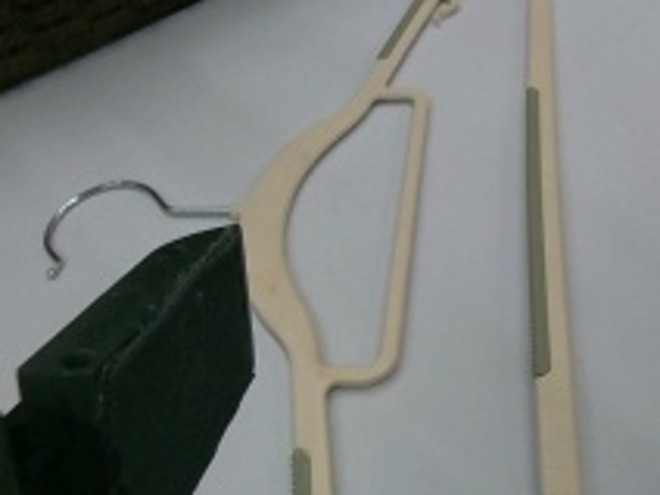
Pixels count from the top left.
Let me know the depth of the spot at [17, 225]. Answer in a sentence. It's roughly 30.6cm from the lens.
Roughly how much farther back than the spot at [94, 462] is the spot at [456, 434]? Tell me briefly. By about 13.5cm.
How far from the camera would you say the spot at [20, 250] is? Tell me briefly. 29.6cm or so.
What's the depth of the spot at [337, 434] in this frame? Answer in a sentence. Its depth is about 21.5cm.
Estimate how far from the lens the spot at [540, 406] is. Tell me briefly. Estimated at 20.3cm.
